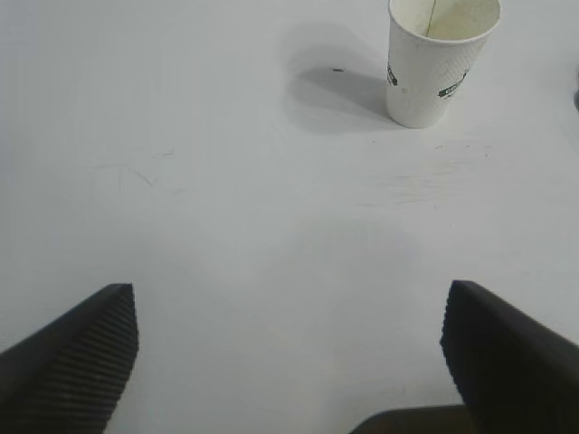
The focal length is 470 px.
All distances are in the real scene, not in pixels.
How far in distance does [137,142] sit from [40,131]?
99mm

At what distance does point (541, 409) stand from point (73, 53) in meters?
0.557

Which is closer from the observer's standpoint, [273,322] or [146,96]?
[273,322]

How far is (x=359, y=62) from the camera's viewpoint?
499 millimetres

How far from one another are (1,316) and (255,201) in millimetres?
221

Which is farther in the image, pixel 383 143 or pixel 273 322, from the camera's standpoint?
pixel 383 143

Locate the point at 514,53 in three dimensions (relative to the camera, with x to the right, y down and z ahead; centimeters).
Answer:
(23.1, -16.0, 49.7)

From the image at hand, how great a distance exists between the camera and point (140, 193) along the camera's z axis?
0.424 metres

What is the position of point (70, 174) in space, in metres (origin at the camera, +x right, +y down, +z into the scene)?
(-0.209, -0.029, 0.437)

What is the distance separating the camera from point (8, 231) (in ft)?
1.340

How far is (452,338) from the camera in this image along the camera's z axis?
0.365 ft

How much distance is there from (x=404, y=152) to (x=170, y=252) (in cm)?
23.1

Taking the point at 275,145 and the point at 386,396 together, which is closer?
the point at 386,396

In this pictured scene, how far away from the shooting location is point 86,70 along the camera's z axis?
502 millimetres

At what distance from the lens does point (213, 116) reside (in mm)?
467

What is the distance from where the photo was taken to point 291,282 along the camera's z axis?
378 mm

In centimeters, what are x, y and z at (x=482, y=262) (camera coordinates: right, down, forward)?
(15.2, 4.7, 38.2)

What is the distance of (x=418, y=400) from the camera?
0.332m

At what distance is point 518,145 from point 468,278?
0.149 meters

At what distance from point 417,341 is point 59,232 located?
0.311m

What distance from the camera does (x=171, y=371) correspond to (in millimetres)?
347
